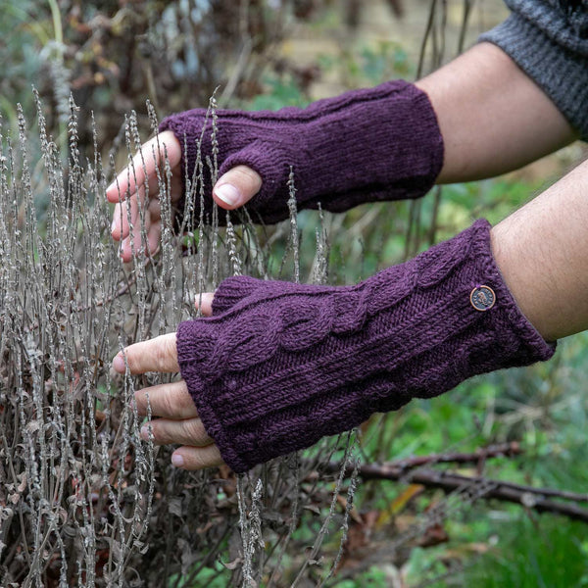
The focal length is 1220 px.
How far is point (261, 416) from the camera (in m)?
0.71
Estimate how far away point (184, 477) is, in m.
0.78
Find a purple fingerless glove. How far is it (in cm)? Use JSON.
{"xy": [348, 347], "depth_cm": 71.4}
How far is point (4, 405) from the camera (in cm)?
73.0
